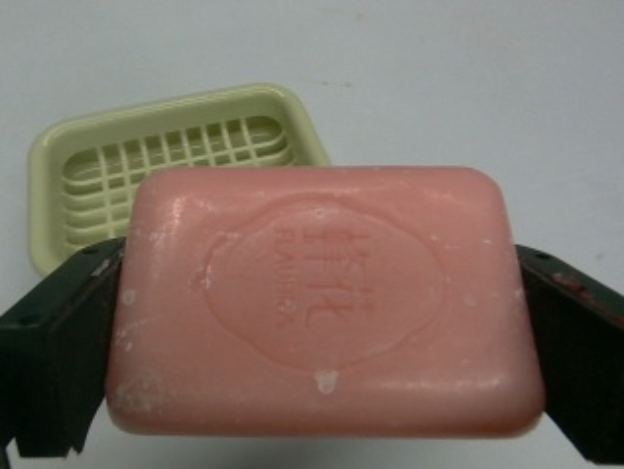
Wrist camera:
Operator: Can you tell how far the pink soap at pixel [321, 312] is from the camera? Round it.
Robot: 7 cm.
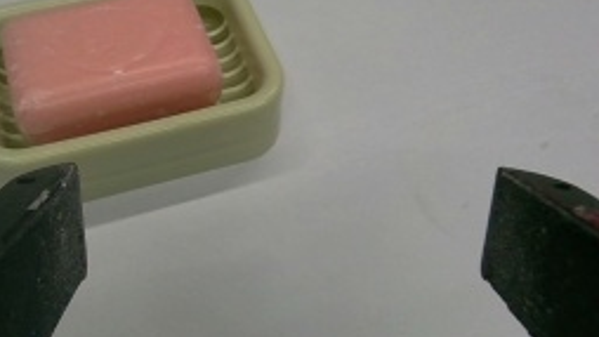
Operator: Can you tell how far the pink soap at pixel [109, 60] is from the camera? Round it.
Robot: 19 cm.
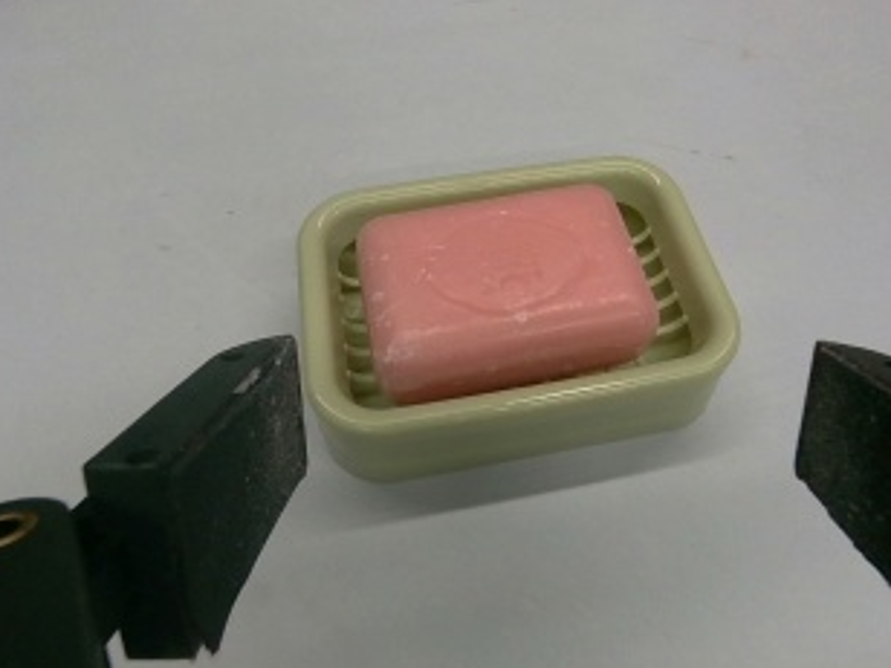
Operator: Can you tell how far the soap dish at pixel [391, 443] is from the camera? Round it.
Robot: 16 cm.
